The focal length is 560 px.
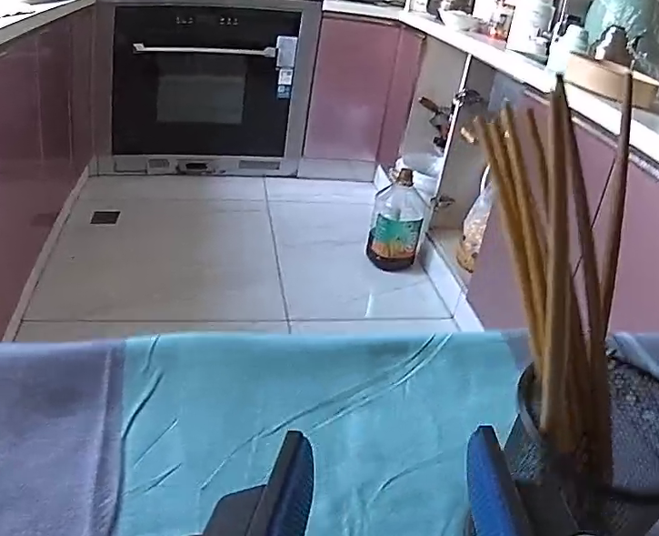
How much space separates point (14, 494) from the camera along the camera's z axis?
0.23m

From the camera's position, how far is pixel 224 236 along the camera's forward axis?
197.7cm

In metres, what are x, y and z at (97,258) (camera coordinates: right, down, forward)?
(-0.770, -0.038, 1.743)

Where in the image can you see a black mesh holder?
(643, 444)

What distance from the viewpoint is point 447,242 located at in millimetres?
1845

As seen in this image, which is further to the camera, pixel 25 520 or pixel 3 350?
pixel 3 350

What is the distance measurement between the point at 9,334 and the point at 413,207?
1.29m

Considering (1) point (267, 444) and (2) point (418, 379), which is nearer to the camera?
(1) point (267, 444)

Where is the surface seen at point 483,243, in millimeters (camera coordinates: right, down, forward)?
(423, -70, 1506)

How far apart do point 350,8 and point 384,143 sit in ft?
2.05

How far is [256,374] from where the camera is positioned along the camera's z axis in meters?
0.32

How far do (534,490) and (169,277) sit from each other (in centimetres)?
170.6

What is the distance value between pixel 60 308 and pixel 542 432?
5.134 feet

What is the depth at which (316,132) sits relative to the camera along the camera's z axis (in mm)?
2399

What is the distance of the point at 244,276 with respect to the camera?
176.6 cm

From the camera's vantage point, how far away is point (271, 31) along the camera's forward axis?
2.12m

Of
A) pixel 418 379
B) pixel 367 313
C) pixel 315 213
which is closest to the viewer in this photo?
pixel 418 379

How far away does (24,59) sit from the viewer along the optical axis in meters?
1.30
